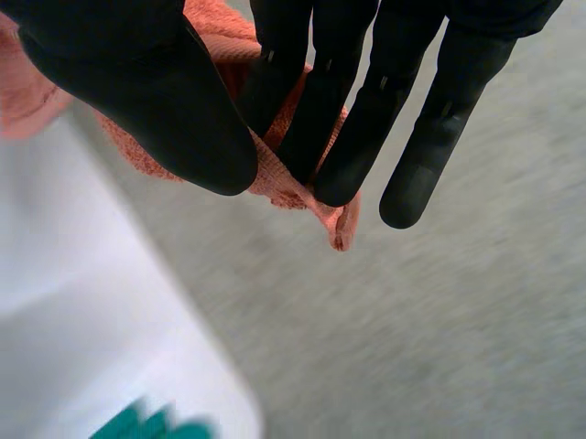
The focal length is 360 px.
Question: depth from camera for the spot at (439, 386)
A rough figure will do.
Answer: ~57 centimetres

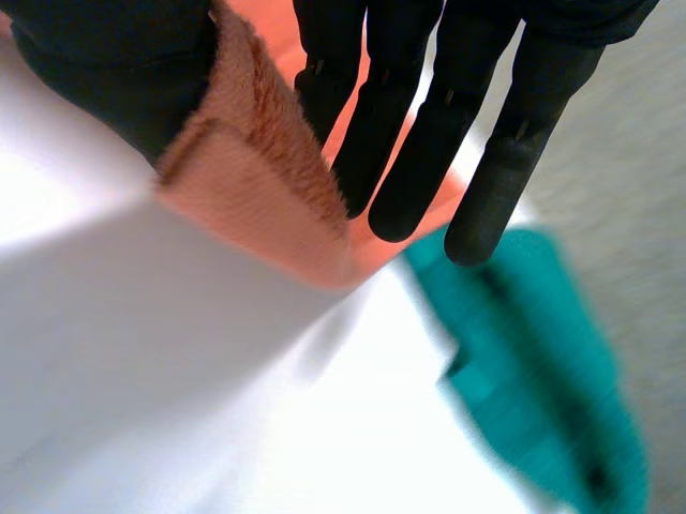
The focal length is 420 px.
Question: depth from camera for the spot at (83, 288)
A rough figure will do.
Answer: ~14 centimetres

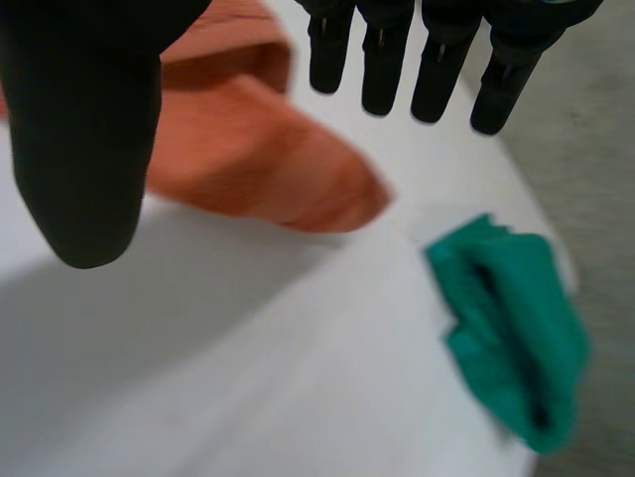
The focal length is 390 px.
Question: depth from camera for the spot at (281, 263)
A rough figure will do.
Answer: ~27 centimetres

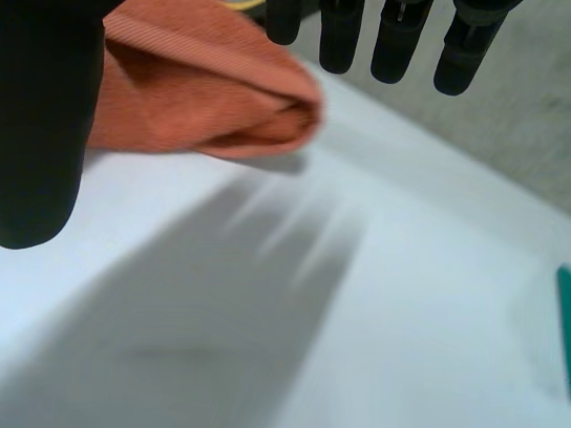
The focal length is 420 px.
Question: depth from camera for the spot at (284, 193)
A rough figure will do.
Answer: ~28 centimetres

